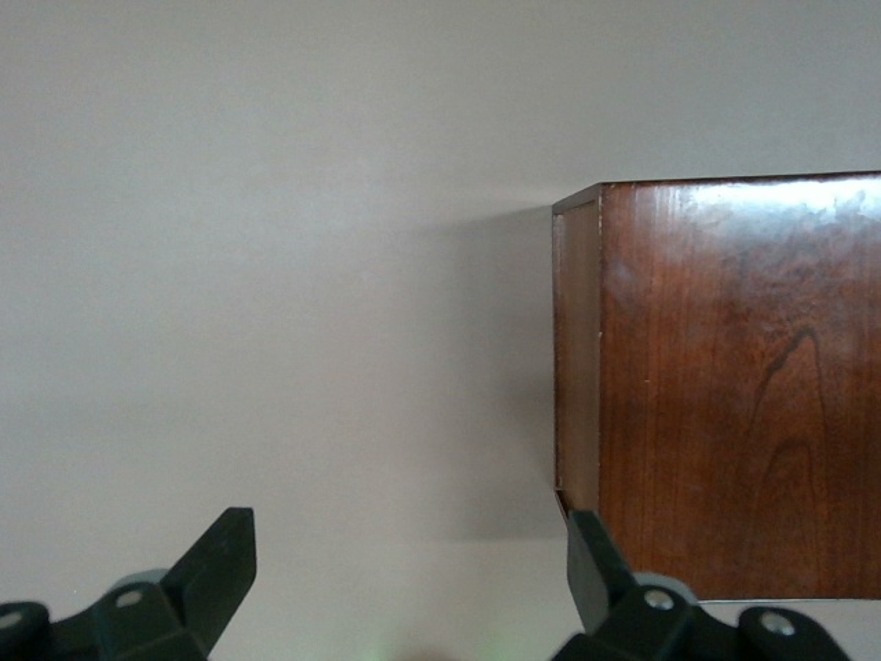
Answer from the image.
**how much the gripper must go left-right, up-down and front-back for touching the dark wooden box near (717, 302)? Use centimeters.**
Right by 21.6 cm, up by 6.7 cm and forward by 24.4 cm.

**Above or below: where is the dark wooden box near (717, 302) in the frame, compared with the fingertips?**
Above.

